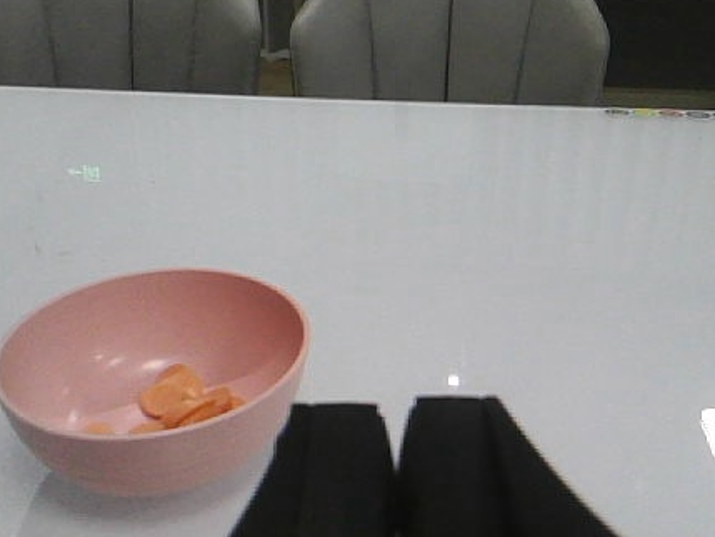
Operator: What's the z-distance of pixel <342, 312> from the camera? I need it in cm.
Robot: 50.4 cm
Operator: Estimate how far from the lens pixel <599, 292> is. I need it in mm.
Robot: 531 mm
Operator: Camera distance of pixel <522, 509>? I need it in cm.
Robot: 8.6 cm
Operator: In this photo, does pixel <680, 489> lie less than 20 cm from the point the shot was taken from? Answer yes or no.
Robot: No
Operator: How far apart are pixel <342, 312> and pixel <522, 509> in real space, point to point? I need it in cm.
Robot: 41.9 cm
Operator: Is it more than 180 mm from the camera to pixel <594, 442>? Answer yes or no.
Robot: Yes
